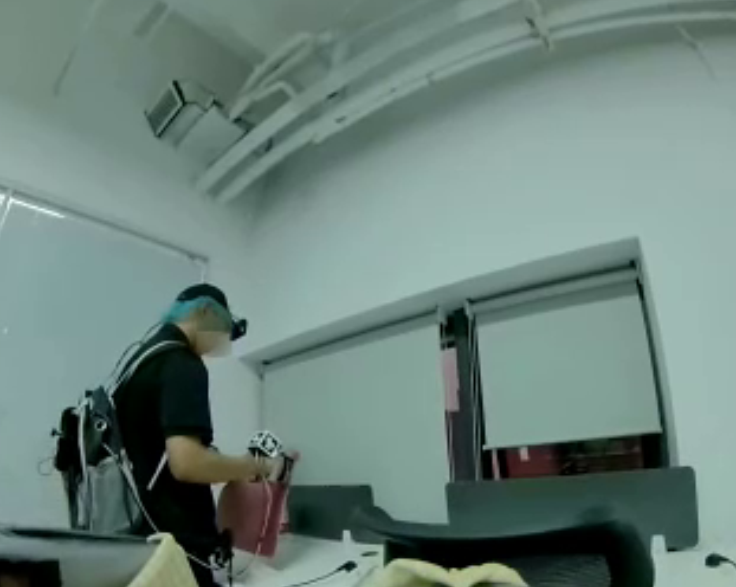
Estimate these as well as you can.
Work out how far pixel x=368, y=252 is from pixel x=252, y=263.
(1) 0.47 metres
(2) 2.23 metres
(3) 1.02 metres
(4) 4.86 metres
3
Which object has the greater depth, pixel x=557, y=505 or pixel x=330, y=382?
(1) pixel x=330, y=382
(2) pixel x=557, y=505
1
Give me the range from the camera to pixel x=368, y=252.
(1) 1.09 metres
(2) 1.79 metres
2
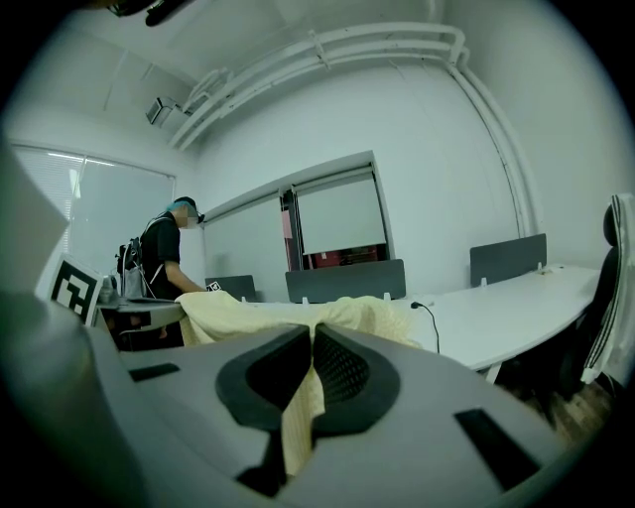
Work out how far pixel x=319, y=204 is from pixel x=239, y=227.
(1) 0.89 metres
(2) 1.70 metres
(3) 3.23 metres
1
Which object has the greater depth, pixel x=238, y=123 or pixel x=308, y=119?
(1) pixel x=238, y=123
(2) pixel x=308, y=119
1
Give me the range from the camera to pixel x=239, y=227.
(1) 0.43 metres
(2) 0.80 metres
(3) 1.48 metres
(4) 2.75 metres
3
